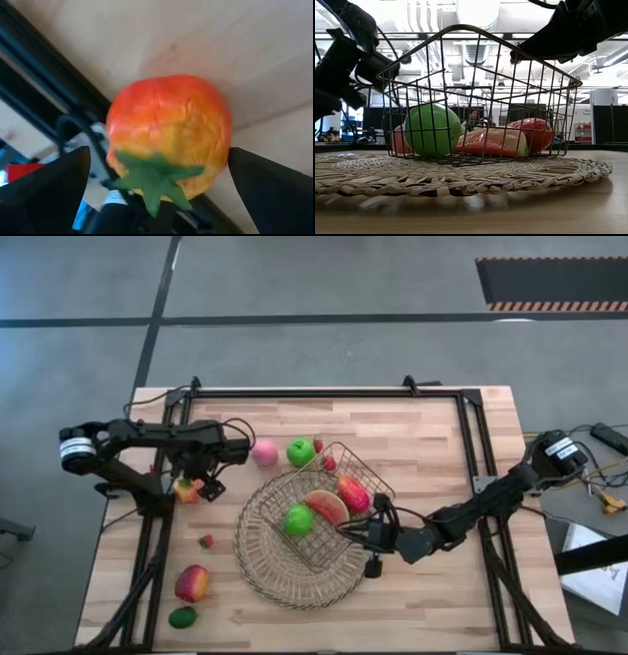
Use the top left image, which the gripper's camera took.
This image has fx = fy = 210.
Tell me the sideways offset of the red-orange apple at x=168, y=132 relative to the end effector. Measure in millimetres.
right by 2
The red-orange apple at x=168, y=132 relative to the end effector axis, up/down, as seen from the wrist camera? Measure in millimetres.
up by 18
